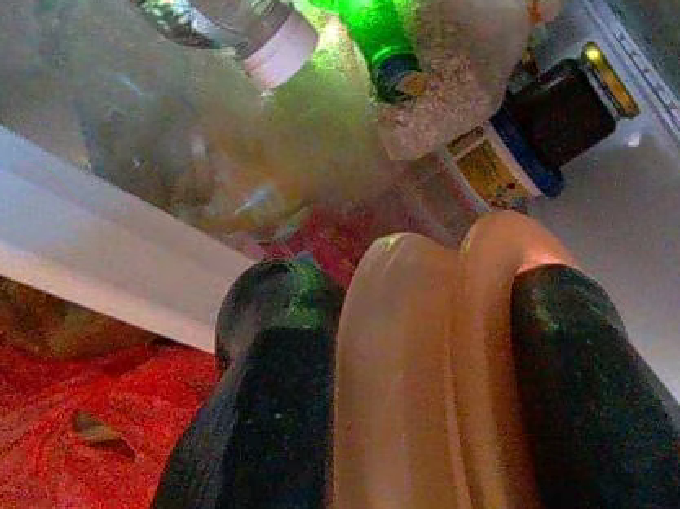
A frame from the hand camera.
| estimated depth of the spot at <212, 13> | 22.0 cm |
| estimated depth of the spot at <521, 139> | 44.4 cm |
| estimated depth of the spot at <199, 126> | 29.4 cm |
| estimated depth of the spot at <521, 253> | 9.4 cm |
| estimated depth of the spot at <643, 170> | 46.4 cm |
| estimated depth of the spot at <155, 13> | 21.8 cm |
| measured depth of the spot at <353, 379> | 7.6 cm |
